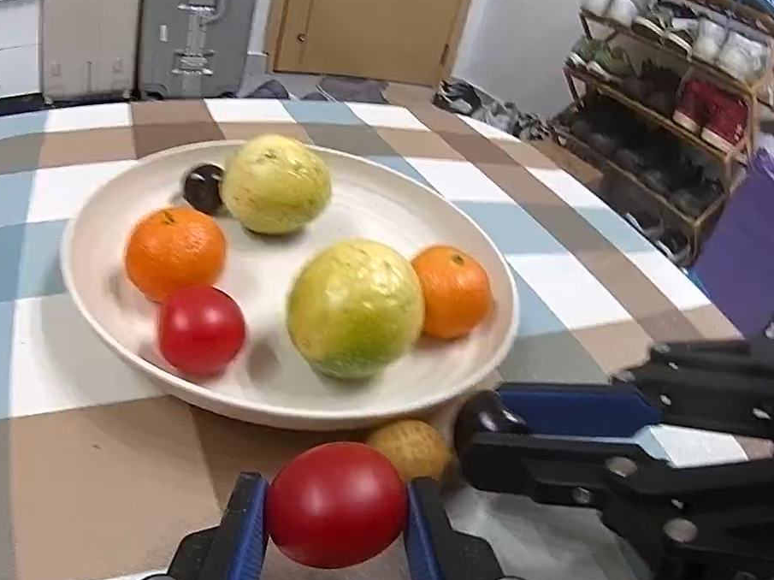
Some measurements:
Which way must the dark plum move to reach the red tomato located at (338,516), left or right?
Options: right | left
right
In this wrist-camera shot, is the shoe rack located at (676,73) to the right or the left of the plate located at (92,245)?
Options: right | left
right
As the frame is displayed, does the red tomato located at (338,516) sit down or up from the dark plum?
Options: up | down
down
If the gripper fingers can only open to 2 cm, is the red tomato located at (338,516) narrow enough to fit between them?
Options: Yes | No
No
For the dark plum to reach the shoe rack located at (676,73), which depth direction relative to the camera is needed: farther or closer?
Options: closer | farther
farther
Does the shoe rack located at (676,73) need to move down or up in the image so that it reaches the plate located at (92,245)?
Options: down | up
down
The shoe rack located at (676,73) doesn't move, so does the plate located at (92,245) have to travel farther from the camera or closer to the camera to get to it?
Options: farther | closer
farther
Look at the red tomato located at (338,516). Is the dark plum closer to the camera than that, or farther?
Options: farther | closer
farther
